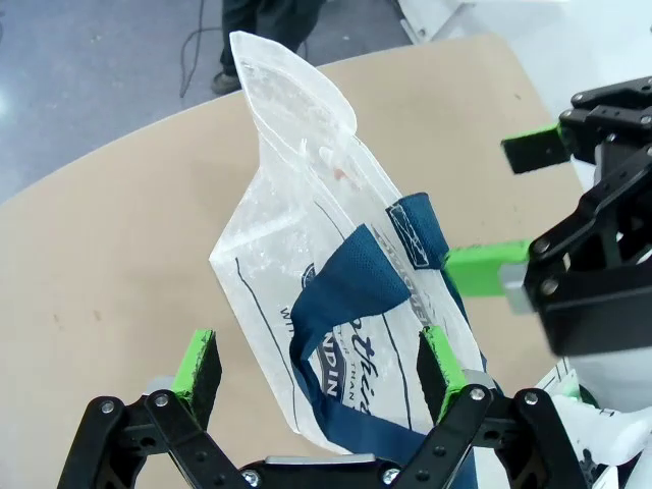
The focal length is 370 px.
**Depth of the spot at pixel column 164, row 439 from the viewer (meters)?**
0.081

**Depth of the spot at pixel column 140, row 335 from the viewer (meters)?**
0.380

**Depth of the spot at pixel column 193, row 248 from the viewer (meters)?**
0.410

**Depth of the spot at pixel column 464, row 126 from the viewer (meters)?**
0.535

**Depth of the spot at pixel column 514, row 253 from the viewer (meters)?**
0.105

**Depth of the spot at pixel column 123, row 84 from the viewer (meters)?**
1.245

